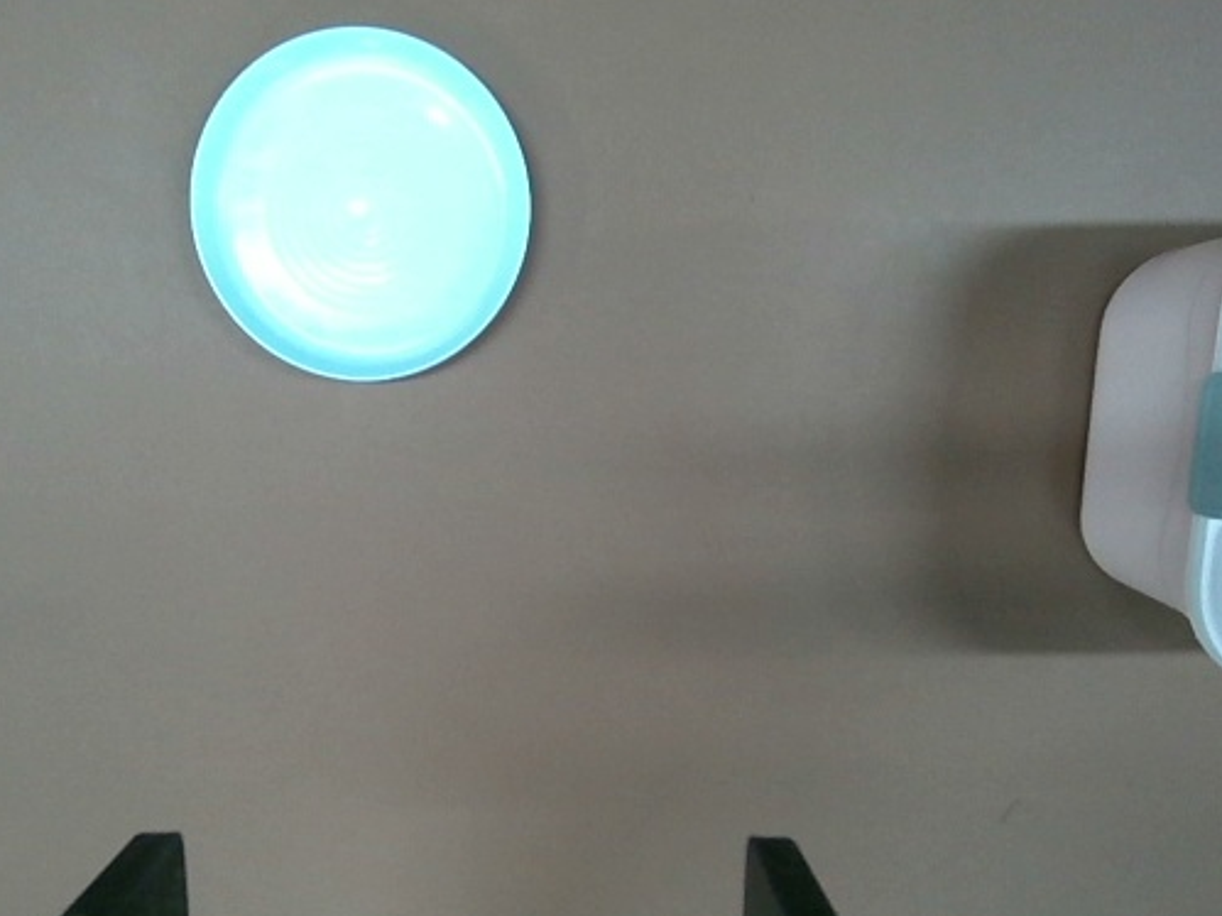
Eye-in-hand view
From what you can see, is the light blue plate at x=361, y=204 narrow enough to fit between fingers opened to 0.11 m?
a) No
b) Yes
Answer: a
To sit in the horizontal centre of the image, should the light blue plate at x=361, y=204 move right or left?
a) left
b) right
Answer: b
